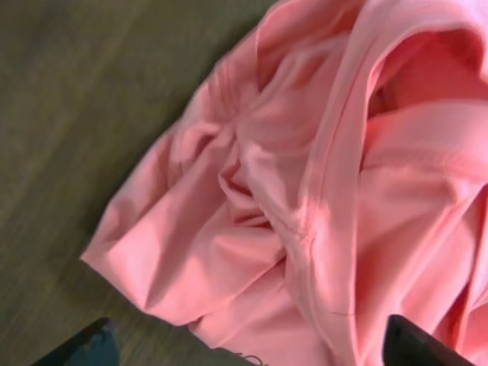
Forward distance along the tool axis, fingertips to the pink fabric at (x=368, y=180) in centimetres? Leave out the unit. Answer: 5.1
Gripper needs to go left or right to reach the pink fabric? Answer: right
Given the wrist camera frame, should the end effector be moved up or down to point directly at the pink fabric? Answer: up
